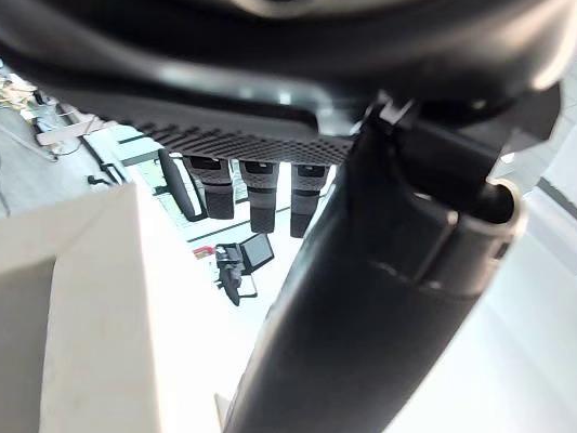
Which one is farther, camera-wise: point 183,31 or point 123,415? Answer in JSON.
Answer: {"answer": "point 123,415"}
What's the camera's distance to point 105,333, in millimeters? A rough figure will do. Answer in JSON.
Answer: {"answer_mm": 163}
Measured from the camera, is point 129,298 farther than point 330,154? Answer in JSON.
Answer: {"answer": true}
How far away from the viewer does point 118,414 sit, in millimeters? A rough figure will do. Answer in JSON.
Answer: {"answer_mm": 144}
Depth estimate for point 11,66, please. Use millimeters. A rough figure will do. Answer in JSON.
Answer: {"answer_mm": 59}
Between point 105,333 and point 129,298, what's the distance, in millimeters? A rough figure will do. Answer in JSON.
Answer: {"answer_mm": 20}
